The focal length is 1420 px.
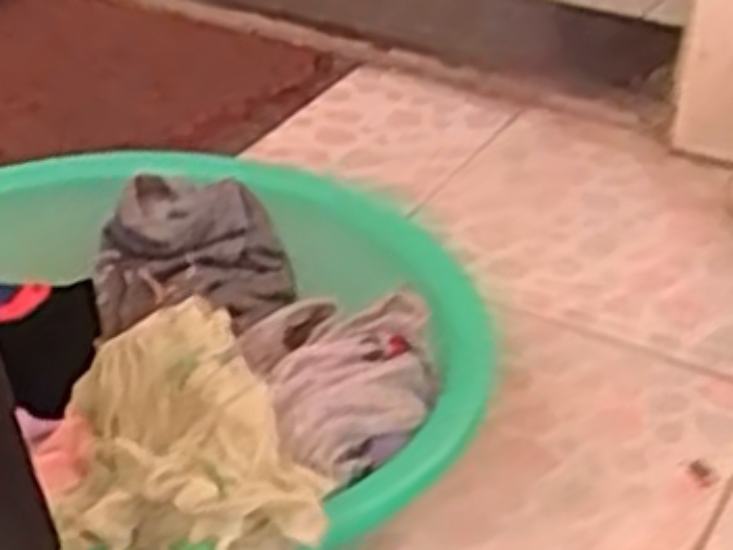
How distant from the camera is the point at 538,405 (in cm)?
89.7

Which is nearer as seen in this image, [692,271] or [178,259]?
[178,259]

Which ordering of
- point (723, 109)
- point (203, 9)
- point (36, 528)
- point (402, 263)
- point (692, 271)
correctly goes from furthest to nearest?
point (203, 9), point (723, 109), point (692, 271), point (402, 263), point (36, 528)

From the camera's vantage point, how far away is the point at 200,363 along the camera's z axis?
0.614m

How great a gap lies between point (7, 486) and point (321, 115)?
2.583 feet

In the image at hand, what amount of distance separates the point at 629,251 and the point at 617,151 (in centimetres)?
17.4

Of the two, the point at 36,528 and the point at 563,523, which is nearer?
the point at 36,528

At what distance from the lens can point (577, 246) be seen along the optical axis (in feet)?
3.416

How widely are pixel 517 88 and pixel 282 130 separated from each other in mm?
214

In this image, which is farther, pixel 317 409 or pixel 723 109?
pixel 723 109

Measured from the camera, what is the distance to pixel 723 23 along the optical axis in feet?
3.667

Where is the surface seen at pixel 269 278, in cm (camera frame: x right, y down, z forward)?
(-5.7, 0.2, 83.2)

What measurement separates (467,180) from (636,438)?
351 mm

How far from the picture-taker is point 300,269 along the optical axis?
2.723 feet

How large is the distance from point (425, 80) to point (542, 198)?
216 mm

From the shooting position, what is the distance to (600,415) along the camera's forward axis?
0.889 m

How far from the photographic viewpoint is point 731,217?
3.557ft

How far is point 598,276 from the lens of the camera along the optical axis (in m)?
1.014

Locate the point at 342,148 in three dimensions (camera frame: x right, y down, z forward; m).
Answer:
(-0.020, -0.104, 1.174)

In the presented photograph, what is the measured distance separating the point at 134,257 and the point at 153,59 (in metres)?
0.564

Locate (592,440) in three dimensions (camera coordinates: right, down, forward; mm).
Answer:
(138, 102, 871)

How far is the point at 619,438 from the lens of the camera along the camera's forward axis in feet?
2.860

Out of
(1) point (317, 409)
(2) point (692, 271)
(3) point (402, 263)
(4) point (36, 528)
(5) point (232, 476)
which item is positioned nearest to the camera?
(4) point (36, 528)
